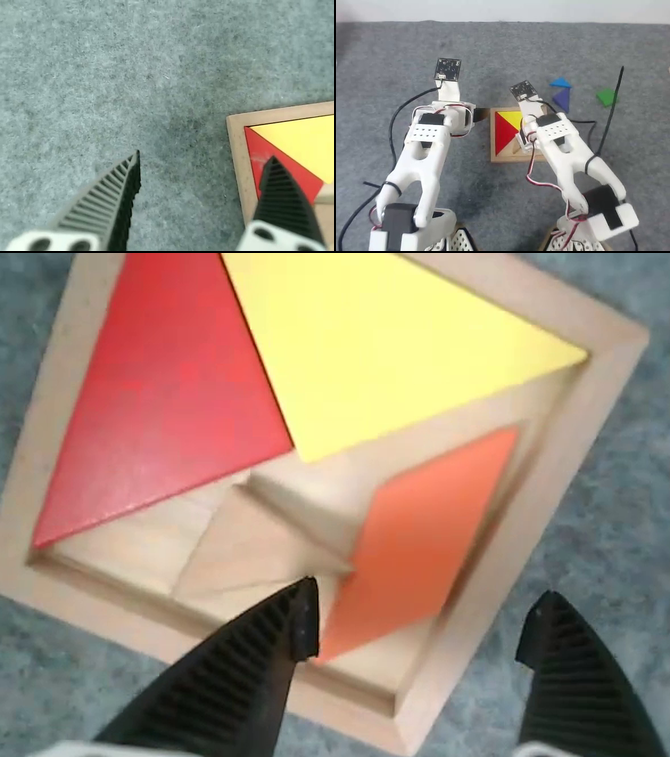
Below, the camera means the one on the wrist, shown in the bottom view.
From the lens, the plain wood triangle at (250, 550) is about 13.2 cm away.
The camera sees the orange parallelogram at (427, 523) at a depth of 13.2 cm.
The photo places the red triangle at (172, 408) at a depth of 12.4 cm.
